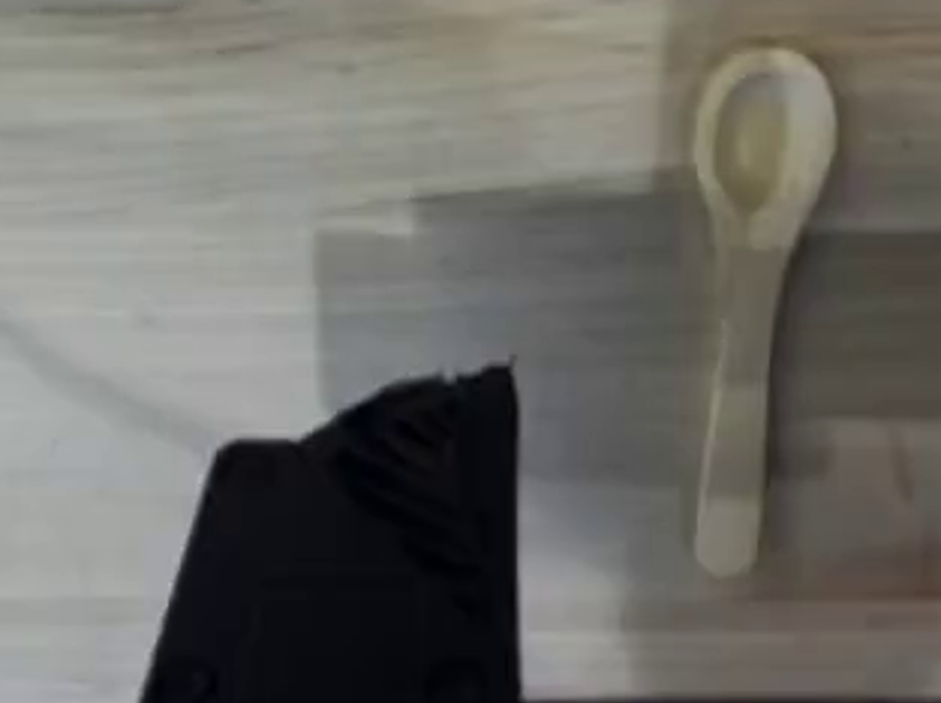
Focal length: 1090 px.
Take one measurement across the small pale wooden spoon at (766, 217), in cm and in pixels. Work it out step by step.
Actual size ≈ 8.8 cm
Opposite edges: (766, 49), (766, 476)
Apparent size = 476 - 49 = 427 px
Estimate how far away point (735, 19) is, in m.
0.195
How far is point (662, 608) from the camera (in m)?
0.245
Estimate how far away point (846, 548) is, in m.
0.237
